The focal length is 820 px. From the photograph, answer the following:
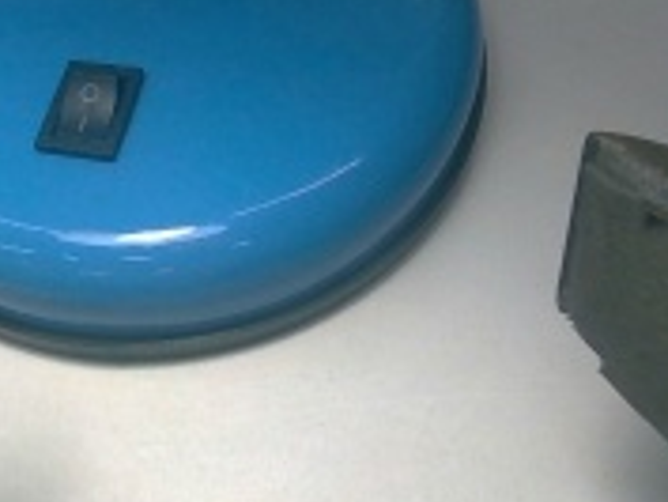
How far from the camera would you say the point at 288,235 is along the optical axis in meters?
0.143

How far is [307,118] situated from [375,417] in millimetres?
54

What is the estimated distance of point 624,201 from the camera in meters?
0.093

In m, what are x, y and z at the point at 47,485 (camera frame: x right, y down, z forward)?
(-0.049, 0.040, 0.137)

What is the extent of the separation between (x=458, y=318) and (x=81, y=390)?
0.070 meters

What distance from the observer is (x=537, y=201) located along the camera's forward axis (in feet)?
0.563

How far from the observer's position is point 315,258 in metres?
0.146

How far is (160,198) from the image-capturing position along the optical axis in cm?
14.0

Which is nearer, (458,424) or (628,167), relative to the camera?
(628,167)

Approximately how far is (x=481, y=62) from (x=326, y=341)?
2.51 inches

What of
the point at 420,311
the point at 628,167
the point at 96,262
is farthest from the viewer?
the point at 420,311

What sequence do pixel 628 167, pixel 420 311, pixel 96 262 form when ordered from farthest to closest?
pixel 420 311, pixel 96 262, pixel 628 167

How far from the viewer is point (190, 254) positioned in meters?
0.138

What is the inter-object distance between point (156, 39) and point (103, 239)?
0.044 m

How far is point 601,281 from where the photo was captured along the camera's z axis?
98mm

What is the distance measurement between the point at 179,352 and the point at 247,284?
20 mm

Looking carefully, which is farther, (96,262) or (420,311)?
(420,311)

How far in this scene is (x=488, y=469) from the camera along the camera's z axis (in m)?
0.145

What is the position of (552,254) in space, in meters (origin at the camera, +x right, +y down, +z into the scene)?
(0.040, 0.000, 0.166)

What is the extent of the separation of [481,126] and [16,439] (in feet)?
0.369

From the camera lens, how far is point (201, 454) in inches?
5.58

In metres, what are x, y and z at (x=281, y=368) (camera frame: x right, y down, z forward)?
(-0.010, 0.021, 0.151)

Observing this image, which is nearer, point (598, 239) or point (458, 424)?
point (598, 239)
